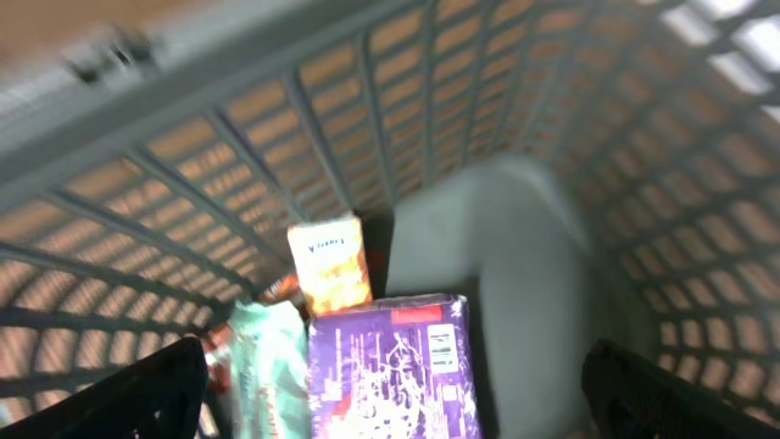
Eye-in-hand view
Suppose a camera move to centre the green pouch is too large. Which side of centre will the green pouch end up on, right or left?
right
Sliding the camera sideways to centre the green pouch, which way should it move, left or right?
left
